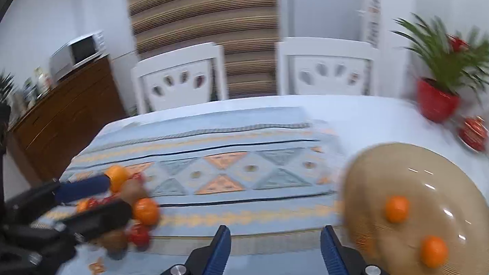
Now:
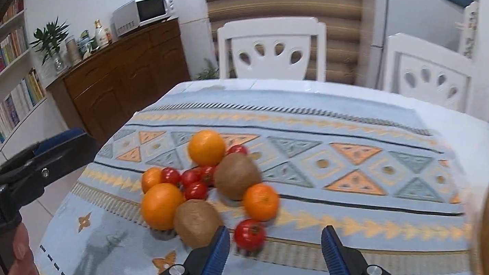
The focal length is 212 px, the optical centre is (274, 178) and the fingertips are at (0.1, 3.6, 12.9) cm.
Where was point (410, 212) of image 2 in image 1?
[268, 200]
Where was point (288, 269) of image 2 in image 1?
[165, 257]
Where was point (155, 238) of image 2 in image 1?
[89, 250]
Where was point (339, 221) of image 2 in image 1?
[203, 216]
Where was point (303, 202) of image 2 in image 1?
[178, 207]
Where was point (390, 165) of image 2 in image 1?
[253, 163]
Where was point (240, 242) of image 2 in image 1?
[135, 242]
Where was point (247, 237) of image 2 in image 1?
[134, 237]
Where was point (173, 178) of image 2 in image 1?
[95, 205]
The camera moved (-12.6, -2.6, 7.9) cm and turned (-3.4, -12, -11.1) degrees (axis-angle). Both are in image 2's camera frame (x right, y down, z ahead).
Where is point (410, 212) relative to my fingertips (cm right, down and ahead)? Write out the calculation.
Match in image 1: (268, 200)
Lens distortion: too large to triangulate
Estimated depth ≈ 23.3 cm
Right of the camera ≈ 17.8 cm
Down from the camera ≈ 4.5 cm
Offset = (right, down, depth) - fingertips = (17.8, 4.5, 23.3) - (0.1, 3.6, 12.9) = (17.7, 0.9, 10.4) cm
Is that point where the fingertips would close? no
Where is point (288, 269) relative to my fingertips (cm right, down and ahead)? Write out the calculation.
Match in image 1: (165, 257)
Lens distortion: too large to triangulate
Estimated depth ≈ 20.6 cm
Right of the camera ≈ 1.4 cm
Down from the camera ≈ 9.4 cm
Offset = (right, down, depth) - fingertips = (1.4, 9.4, 20.6) - (0.1, 3.6, 12.9) = (1.3, 5.8, 7.7) cm
Is that point where the fingertips would close? no
